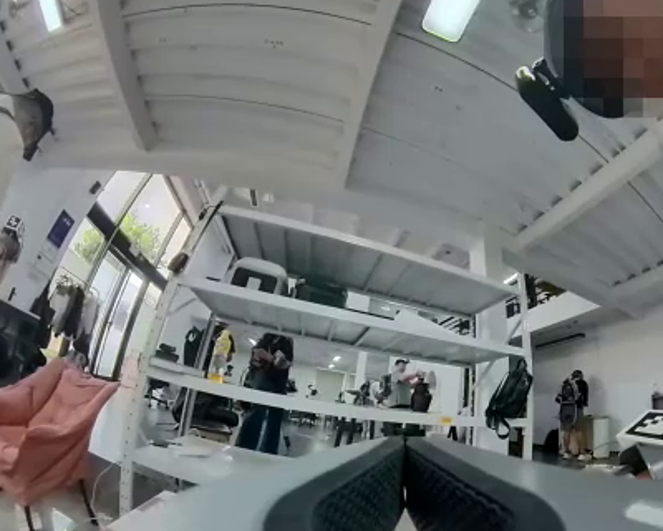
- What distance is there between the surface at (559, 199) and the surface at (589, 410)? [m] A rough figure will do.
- roughly 4.66 meters
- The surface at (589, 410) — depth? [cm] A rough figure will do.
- roughly 269 centimeters
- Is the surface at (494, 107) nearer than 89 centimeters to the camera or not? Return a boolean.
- false
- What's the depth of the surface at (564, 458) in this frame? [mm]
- roughly 2428 millimeters
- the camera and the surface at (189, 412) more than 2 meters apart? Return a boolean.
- false
